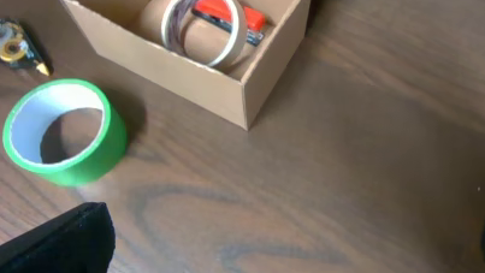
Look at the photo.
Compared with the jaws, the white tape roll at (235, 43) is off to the left.
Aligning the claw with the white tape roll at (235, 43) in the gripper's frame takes 62 mm to the left and 50 mm down.
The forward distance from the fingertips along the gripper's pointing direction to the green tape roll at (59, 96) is 260 mm.
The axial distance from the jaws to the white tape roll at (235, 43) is 301 mm.
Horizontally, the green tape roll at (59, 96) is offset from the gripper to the left.
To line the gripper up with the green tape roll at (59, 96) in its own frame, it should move 226 mm to the left and 89 mm down.
